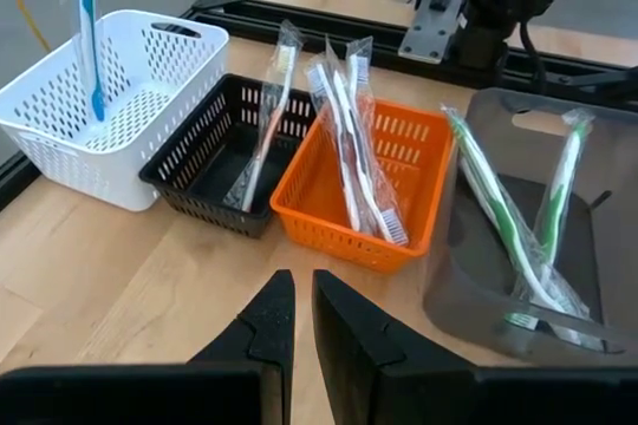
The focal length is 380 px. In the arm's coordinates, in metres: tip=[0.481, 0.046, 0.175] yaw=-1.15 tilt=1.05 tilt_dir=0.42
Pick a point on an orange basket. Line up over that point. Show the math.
Orange basket: at (417, 177)
Going straight down, the gripper lands at: (281, 421)
Gap right in the image ≈ 0.132 m
Gap up in the image ≈ 0.200 m
Image right, in the arm's axes = (cos(yaw), sin(yaw)) = (cos(-1.15), sin(-1.15)) = (0.408, -0.913)
Image up, in the arm's axes = (-sin(yaw), cos(yaw)) = (0.913, 0.408)
Move = gap right × image right + gap up × image up = 0.132 × (0.408, -0.913) + 0.200 × (0.913, 0.408) = (0.236, -0.039) m
Goal = tip + move = (0.481, 0.046) + (0.236, -0.039) = (0.717, 0.007) m
Length of the move = √(0.236² + (-0.039)²) = 0.239 m
Lined up to begin with (within 0.02 m)? 0.239 ≥ 0.02, so no
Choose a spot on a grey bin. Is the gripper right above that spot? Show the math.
Grey bin: at (476, 246)
Going straight down, the gripper lands at: (281, 421)
Gap right in the image ≈ 0.164 m
Gap up in the image ≈ 0.126 m
Image right, in the arm's axes = (cos(yaw), sin(yaw)) = (cos(-1.15), sin(-1.15)) = (0.408, -0.913)
Image up, in the arm's axes = (-sin(yaw), cos(yaw)) = (0.913, 0.408)
Move = gap right × image right + gap up × image up = 0.164 × (0.408, -0.913) + 0.126 × (0.913, 0.408) = (0.182, -0.098) m
Goal = tip + move = (0.481, 0.046) + (0.182, -0.098) = (0.663, -0.052) m
Length of the move = √(0.182² + (-0.098)²) = 0.207 m
Lined up (within 0.02 m)? 0.207 ≥ 0.02, so no
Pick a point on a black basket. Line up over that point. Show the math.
Black basket: at (227, 155)
Going straight down, the gripper lands at: (281, 421)
Gap right in the image ≈ -0.048 m
Gap up in the image ≈ 0.240 m
Image right, in the arm's axes = (cos(yaw), sin(yaw)) = (cos(-1.15), sin(-1.15)) = (0.408, -0.913)
Image up, in the arm's axes = (-sin(yaw), cos(yaw)) = (0.913, 0.408)
Move = gap right × image right + gap up × image up = -0.048 × (0.408, -0.913) + 0.240 × (0.913, 0.408) = (0.200, 0.142) m
Goal = tip + move = (0.481, 0.046) + (0.200, 0.142) = (0.681, 0.188) m
Length of the move = √(0.200² + 0.142²) = 0.245 m
Lined up to begin with (within 0.02 m)? 0.245 ≥ 0.02, so no
